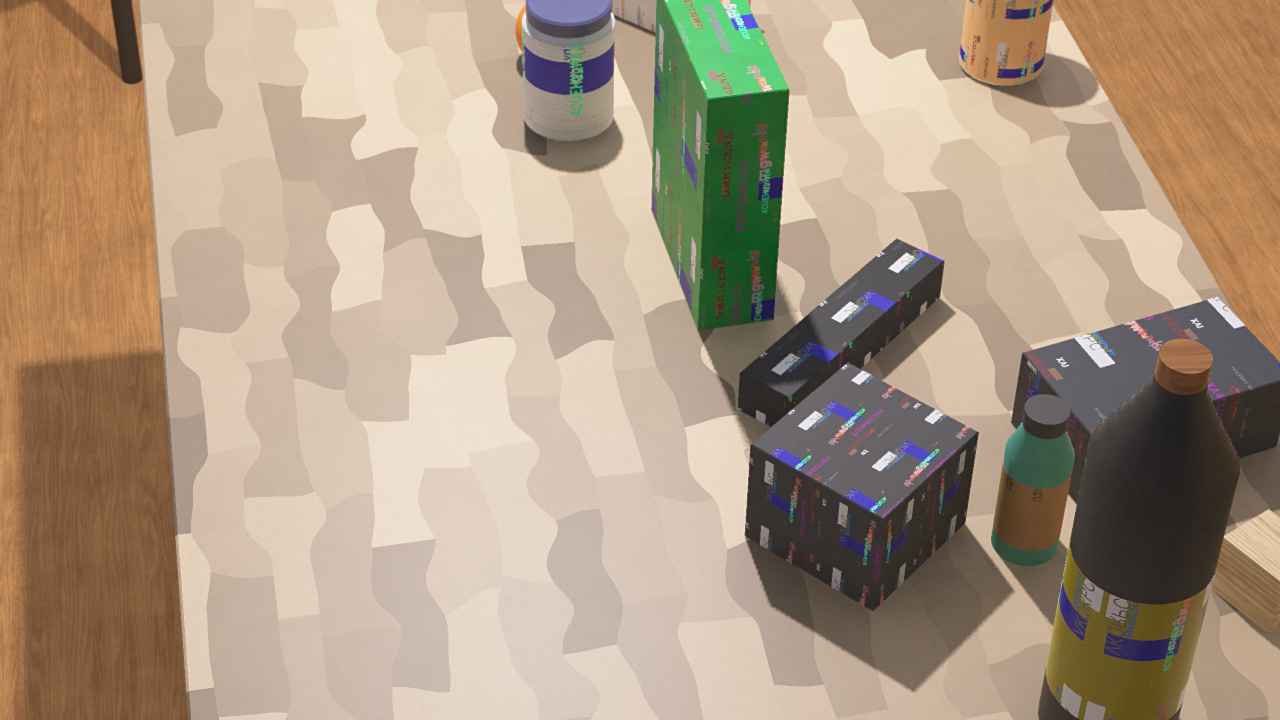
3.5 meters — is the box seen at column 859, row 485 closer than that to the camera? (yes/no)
yes

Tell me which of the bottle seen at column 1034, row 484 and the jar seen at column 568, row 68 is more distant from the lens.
The jar is further.

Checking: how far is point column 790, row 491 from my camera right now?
Estimated at 1.6 meters.

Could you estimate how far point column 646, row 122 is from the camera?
Estimated at 2.0 meters.

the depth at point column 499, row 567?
I'd say 1.7 meters.

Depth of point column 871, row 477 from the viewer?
I'd estimate 1.6 meters.

